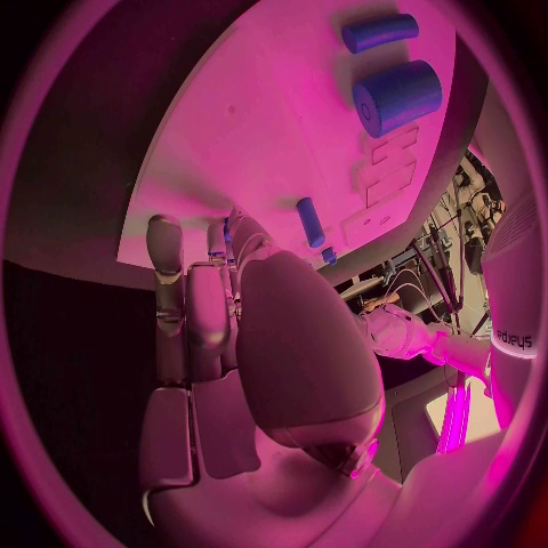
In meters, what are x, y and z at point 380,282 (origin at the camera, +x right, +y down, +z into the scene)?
(1.177, 0.076, 1.393)

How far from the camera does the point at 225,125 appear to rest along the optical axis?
0.254 ft

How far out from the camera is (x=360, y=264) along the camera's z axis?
0.502 m

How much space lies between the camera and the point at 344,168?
13.0 cm

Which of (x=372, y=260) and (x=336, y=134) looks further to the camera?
(x=372, y=260)

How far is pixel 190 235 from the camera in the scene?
0.155 meters

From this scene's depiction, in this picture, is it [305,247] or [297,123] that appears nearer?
[297,123]

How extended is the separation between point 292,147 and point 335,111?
40 mm

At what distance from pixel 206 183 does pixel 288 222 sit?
0.349 feet

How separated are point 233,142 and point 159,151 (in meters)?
0.051

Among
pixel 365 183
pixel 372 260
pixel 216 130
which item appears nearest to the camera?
pixel 216 130

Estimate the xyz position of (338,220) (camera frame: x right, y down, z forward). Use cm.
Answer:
(10.2, -6.3, 21.3)

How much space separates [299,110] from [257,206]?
0.083 metres

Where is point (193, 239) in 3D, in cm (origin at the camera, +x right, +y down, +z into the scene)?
(-8.7, -3.1, 16.1)

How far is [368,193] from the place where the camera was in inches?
5.41

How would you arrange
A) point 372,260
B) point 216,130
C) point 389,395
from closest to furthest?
point 216,130
point 372,260
point 389,395

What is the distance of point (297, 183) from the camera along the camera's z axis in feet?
0.443

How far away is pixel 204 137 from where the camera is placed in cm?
8.0

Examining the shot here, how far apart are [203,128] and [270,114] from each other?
4.2cm

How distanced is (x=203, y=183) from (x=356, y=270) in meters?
0.613

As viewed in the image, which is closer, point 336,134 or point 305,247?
point 336,134

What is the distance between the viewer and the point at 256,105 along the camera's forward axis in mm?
72

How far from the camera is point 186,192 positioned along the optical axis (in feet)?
0.358
